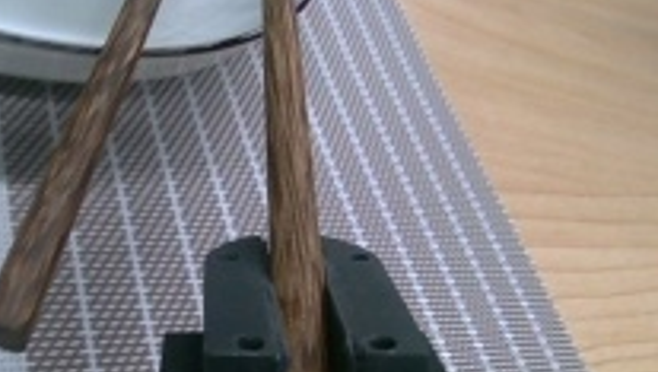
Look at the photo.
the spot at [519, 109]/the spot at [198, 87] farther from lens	the spot at [519, 109]
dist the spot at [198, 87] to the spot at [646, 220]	0.181 m
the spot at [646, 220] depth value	0.277 m
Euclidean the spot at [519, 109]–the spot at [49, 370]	0.210 m
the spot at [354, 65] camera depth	0.233 m
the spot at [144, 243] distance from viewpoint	0.144 m
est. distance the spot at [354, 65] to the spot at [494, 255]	0.075 m
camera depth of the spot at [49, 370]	0.115 m
